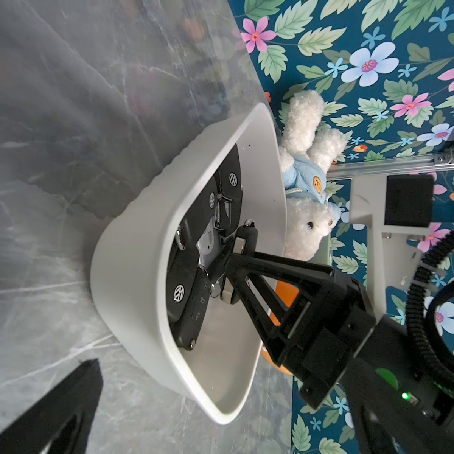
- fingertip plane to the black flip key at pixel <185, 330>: 8.3 cm
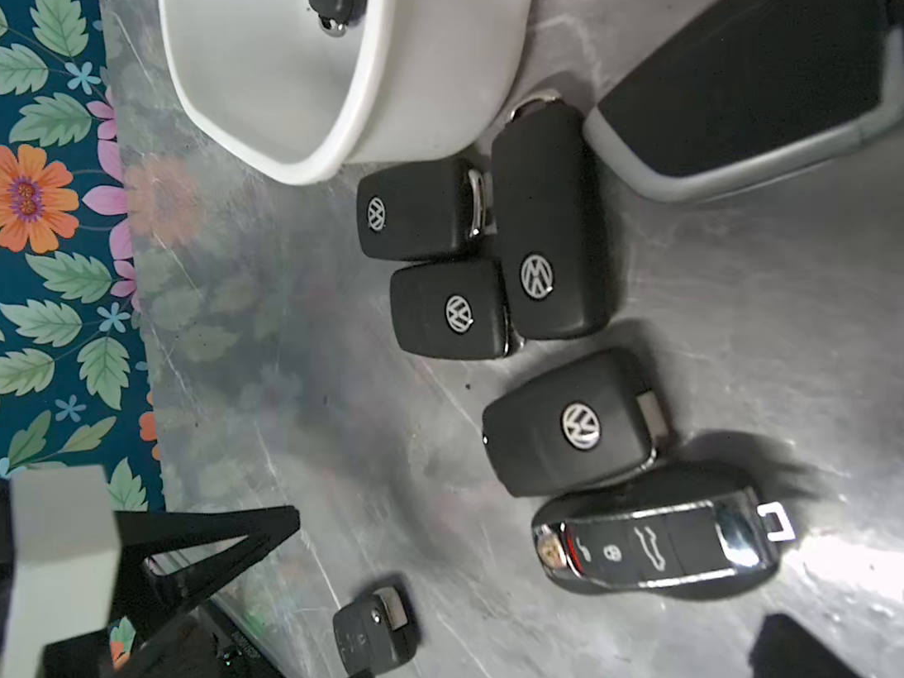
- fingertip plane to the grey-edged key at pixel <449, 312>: 11.1 cm
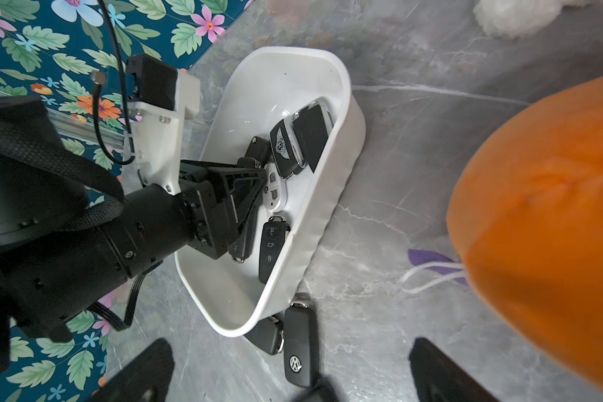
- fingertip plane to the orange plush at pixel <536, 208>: 1.4 cm
